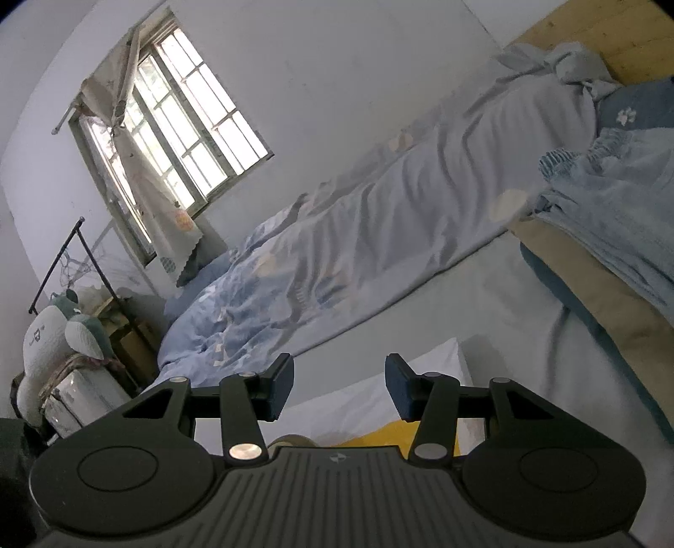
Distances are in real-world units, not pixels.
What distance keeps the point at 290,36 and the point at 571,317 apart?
1471 mm

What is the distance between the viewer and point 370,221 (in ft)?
2.622

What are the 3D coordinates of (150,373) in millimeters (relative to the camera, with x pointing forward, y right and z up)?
(1381, -964, -455)

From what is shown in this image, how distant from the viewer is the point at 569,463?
0.133 feet

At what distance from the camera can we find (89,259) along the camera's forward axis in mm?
1421

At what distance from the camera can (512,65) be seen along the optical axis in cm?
74.2

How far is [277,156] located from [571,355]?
4.298ft

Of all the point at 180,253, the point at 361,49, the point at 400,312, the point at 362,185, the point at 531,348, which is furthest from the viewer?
the point at 180,253

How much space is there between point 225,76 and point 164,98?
1.593 feet

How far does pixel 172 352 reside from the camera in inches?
45.41

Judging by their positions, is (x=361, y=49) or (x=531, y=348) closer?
(x=531, y=348)

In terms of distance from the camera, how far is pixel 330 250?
0.839 meters

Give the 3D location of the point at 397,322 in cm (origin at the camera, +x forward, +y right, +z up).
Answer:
(50.4, 9.8, -6.0)

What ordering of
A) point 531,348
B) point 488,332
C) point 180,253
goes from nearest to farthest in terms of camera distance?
point 531,348 < point 488,332 < point 180,253

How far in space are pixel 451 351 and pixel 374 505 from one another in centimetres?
30.4

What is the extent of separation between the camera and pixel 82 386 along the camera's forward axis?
0.988m

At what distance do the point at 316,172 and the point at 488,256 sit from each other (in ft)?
3.106

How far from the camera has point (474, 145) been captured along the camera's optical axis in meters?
0.677

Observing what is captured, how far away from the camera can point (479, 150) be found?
666 millimetres

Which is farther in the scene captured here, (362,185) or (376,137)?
(376,137)

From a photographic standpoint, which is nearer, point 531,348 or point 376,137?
point 531,348

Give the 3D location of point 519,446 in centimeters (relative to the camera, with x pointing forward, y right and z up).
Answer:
(5.0, 3.7, -3.2)

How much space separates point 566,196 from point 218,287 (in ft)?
3.568
